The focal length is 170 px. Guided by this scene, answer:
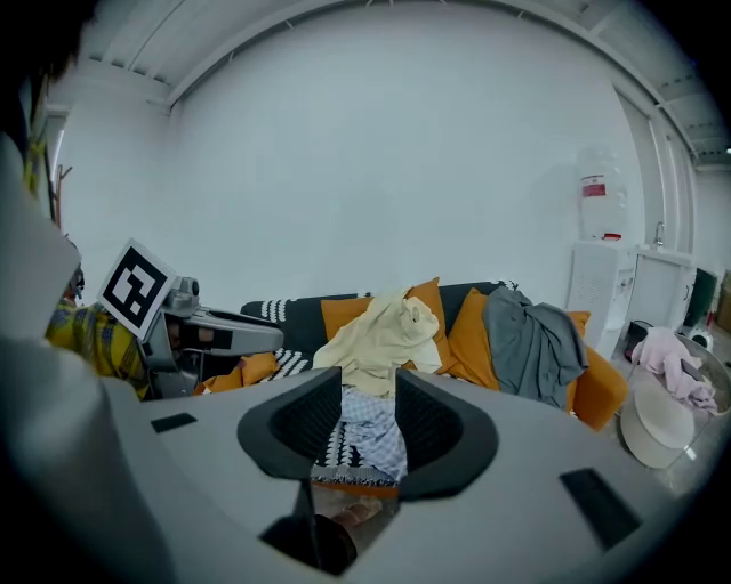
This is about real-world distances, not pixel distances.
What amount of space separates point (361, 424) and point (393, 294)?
43.8 cm

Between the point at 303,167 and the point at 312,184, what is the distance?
0.364 ft

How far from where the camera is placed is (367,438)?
38.2 centimetres

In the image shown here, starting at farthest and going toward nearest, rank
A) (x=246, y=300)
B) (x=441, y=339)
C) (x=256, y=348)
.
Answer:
(x=246, y=300), (x=441, y=339), (x=256, y=348)

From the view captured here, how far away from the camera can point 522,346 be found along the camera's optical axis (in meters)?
0.395

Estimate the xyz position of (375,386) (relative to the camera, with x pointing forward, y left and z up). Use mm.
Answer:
(530, -25, -336)

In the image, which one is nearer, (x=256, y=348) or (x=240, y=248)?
(x=256, y=348)

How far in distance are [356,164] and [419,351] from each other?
2.740ft

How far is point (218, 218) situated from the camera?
0.889 metres

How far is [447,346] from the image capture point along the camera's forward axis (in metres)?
0.606

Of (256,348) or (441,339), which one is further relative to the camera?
(441,339)

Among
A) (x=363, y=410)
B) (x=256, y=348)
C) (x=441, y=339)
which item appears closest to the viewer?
(x=256, y=348)

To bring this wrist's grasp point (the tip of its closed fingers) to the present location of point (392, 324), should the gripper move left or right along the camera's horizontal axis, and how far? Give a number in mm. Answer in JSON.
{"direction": "right", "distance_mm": 93}

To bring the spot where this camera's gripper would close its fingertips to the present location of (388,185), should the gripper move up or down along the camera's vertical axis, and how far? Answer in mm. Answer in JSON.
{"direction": "up", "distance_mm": 506}

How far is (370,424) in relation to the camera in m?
0.408

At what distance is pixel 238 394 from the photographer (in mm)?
60

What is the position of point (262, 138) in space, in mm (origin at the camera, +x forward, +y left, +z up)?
(708, 601, 843)

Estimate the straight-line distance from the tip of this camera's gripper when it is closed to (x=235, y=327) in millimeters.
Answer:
127

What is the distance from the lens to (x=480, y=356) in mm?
504

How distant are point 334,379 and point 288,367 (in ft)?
2.723

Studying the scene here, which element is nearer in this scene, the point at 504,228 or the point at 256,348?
the point at 256,348

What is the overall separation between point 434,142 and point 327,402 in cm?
94.9

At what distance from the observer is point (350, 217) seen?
77.2 cm

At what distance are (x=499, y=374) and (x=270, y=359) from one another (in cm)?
91.0

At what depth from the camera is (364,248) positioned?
2.631 feet

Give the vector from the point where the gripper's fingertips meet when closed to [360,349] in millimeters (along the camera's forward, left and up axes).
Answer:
(488, 19, -175)

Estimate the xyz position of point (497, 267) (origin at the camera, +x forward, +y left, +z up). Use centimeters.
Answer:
(71.8, -62.7, 9.1)
